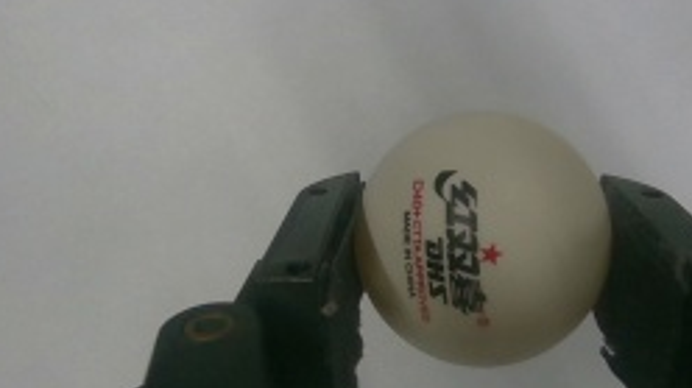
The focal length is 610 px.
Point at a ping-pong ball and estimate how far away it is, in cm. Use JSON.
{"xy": [481, 221], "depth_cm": 8.0}
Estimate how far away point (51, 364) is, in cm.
19.6
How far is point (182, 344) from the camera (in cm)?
6.7
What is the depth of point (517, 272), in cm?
7.9
